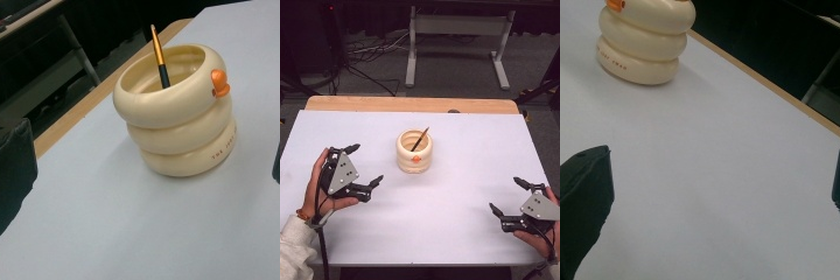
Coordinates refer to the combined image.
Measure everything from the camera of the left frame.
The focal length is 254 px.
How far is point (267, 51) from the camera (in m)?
0.361
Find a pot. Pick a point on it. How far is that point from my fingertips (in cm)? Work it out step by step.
Where the fingertips would meet: pixel (158, 144), depth ≈ 11.2 cm
Pot: pixel (179, 110), depth ≈ 19.5 cm
Forward = object depth - fingertip depth = 19.5 - 11.2 = 8.3 cm
Right of the fingertips ≈ 2.3 cm
Down from the fingertips ≈ -2.5 cm
Distance = sqrt(forward^2 + right^2 + down^2) = sqrt(8.3^2 + 2.3^2 + (-2.5)^2) = 9.0 cm
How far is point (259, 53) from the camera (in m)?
0.365
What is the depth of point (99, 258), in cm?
22.3
